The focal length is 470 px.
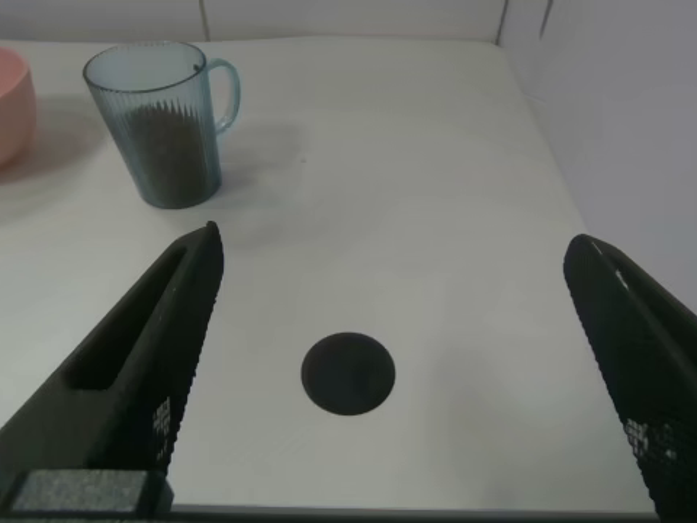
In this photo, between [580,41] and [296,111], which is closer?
[580,41]

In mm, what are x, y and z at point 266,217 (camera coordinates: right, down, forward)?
(-66, -36, 383)

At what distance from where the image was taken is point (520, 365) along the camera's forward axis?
0.291m

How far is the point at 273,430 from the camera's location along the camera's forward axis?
0.260 metres

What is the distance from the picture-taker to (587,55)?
41.1 cm

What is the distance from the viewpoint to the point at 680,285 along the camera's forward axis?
296 millimetres

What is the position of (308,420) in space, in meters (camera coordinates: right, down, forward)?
(-0.022, 0.089, 0.264)

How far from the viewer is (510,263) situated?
35.1 centimetres

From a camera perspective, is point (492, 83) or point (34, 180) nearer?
point (34, 180)

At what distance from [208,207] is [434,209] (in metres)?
0.187

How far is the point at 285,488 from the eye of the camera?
239 mm

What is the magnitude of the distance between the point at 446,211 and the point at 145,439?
34.0 centimetres

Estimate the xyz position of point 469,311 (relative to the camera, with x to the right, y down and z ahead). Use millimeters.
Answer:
(83, 34, 319)

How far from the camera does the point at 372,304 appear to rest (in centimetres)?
32.2

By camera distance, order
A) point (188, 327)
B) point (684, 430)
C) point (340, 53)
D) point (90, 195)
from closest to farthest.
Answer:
point (684, 430)
point (188, 327)
point (90, 195)
point (340, 53)

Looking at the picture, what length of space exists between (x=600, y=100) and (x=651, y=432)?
0.382 m

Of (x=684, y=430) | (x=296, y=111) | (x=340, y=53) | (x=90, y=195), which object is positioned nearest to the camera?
(x=684, y=430)

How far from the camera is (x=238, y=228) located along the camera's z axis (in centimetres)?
37.2

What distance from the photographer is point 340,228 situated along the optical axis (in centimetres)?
37.5

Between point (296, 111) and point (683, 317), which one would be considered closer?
point (683, 317)

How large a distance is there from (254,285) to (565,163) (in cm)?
31.6

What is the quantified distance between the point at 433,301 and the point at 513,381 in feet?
0.243
